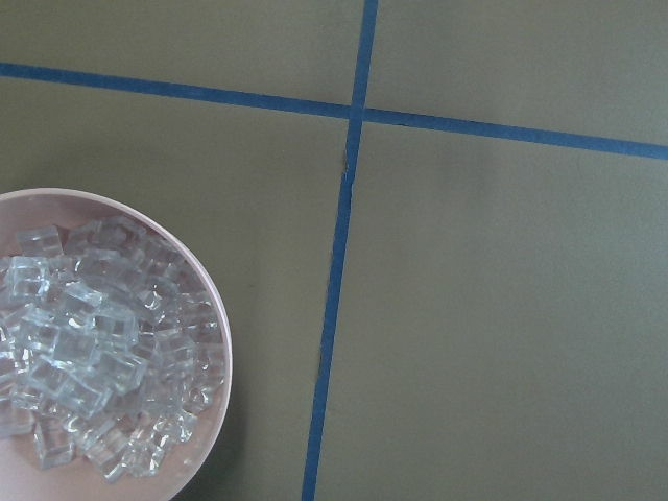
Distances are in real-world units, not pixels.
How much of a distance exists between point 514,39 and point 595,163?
0.112 meters

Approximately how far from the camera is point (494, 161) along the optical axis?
0.366 metres

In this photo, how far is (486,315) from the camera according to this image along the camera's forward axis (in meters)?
0.371

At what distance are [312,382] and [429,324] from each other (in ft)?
0.330

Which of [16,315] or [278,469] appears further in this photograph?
[278,469]

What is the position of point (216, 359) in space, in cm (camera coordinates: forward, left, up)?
(32.1, 7.9, -7.4)

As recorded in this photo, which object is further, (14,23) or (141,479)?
(14,23)

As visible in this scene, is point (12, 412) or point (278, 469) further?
point (278, 469)

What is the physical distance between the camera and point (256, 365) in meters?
0.371

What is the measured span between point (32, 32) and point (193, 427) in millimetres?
314

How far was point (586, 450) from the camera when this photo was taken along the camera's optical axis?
0.375 m

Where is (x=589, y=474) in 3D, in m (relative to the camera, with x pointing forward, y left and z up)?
(0.376, -0.199, -0.176)

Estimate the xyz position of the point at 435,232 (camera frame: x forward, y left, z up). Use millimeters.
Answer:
(368, -77, 13)

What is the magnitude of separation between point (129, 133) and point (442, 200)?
9.50 inches

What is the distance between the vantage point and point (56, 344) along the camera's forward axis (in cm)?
30.9

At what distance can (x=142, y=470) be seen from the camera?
0.312 m

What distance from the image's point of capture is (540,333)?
0.372 metres

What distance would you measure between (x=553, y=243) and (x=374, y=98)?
0.577ft

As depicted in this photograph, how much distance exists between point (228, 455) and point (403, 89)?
12.25 inches

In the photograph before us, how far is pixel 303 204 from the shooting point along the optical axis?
1.202 feet

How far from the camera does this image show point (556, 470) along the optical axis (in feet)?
1.233
